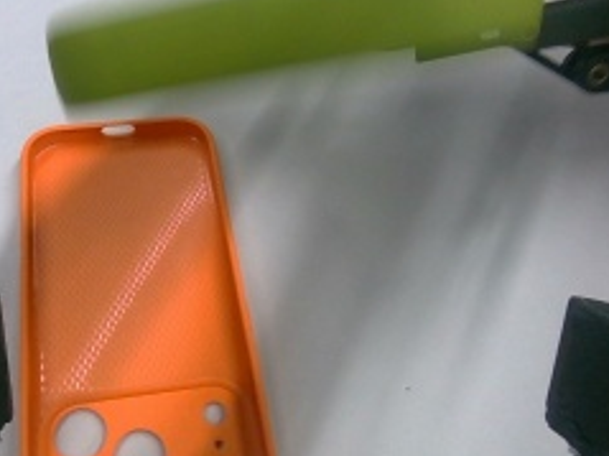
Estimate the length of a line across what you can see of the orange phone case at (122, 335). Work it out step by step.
True span ≈ 7.7 cm
Opposite edges: (22, 342), (251, 327)
Span in the image = √((251 − 22)² + (342 − 327)²) = 229 px
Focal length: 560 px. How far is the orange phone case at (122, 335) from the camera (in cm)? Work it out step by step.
Depth = focal length × true span ÷ span in the image = 560 × 7.7 ÷ 229 = 18.8 cm
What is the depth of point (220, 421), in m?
0.183
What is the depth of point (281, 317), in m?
0.204
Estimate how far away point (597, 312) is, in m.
0.079
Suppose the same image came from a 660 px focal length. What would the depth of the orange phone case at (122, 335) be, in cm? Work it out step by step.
Depth = focal length × true span ÷ span in the image = 660 × 7.7 ÷ 229 = 22.2 cm
